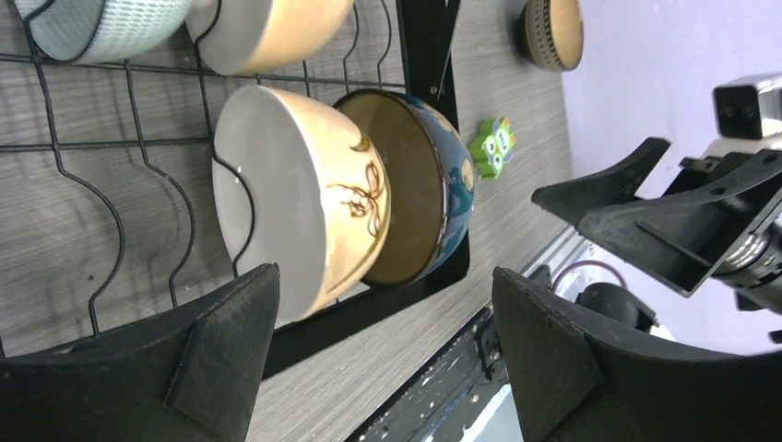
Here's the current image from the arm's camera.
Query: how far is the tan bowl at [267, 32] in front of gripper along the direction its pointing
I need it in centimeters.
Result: 8.8 centimeters
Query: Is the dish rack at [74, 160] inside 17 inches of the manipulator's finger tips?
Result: Yes
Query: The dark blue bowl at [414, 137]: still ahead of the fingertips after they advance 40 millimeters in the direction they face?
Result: Yes
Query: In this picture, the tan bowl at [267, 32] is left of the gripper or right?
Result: Left
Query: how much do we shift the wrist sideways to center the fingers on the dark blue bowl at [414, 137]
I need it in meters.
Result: Right 0.015 meters
